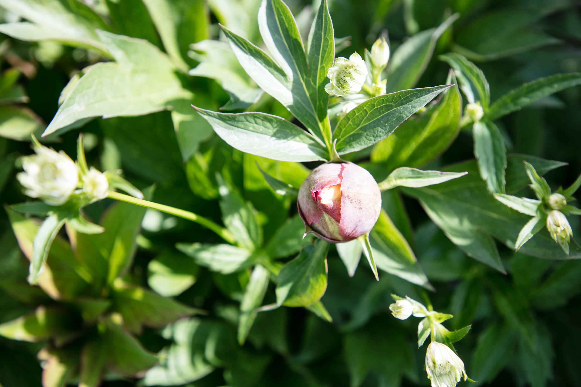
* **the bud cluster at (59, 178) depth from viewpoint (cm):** 16.2
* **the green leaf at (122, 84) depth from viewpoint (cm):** 23.7
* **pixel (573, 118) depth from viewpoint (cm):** 33.7
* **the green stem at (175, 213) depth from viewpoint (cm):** 18.7
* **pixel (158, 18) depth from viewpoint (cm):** 25.7
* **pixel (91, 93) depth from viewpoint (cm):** 22.3
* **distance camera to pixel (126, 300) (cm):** 26.2
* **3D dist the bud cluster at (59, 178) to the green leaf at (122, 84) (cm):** 8.9
